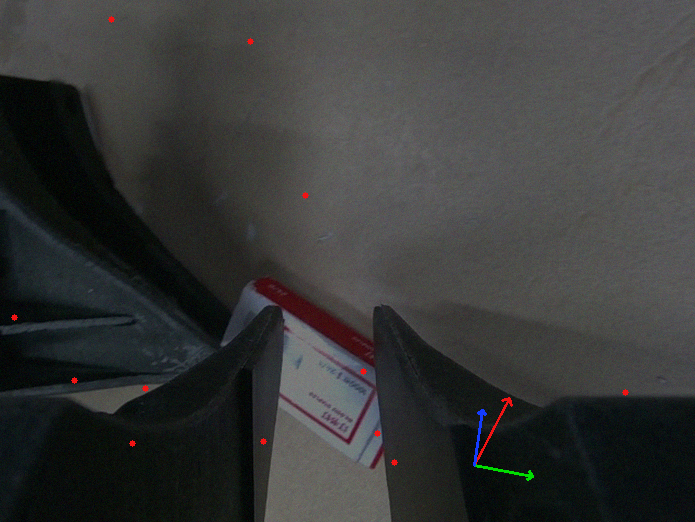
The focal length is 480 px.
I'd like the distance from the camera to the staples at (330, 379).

17.1 centimetres

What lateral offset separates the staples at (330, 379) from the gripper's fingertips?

Right 0.1 centimetres

